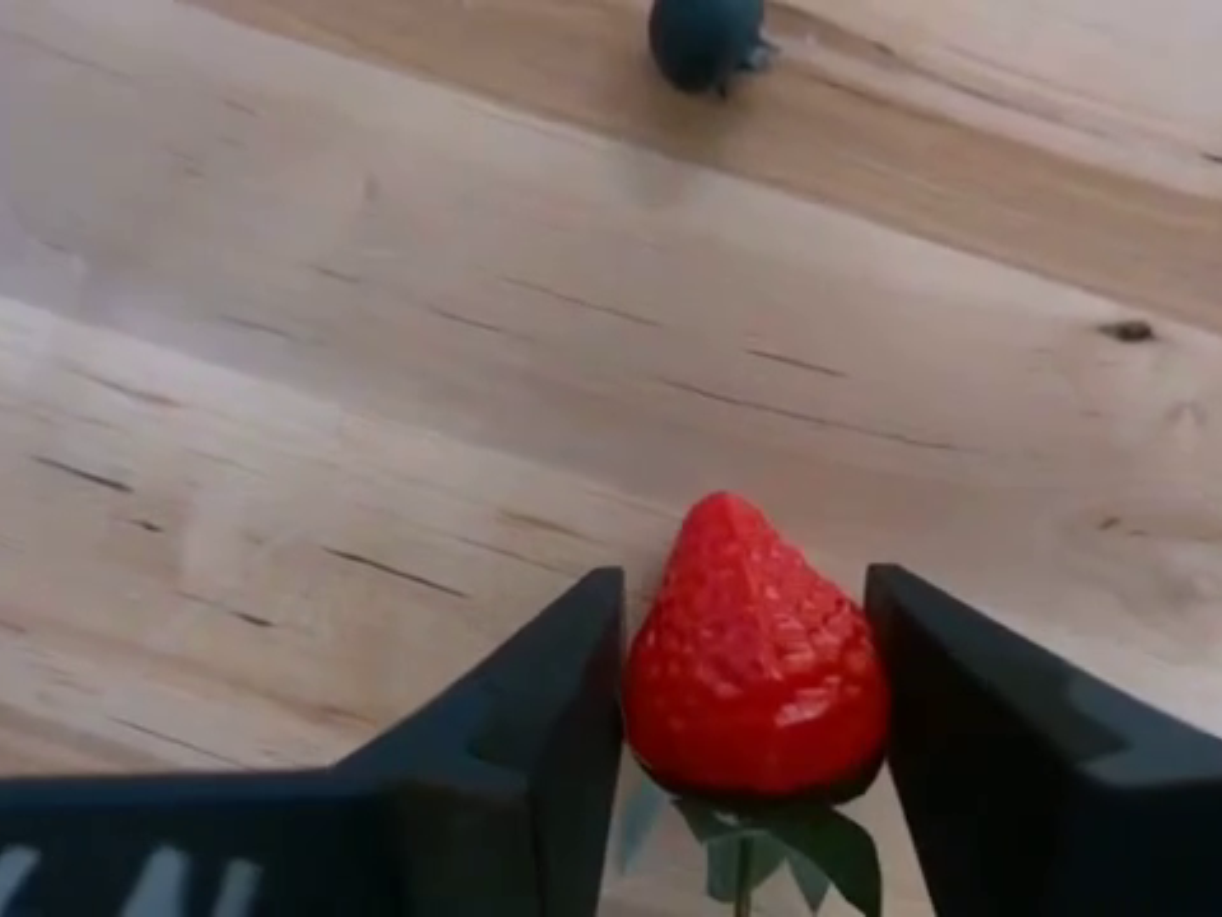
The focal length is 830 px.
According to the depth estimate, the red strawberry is 8.6 cm from the camera.
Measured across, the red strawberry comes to 2.7 cm.
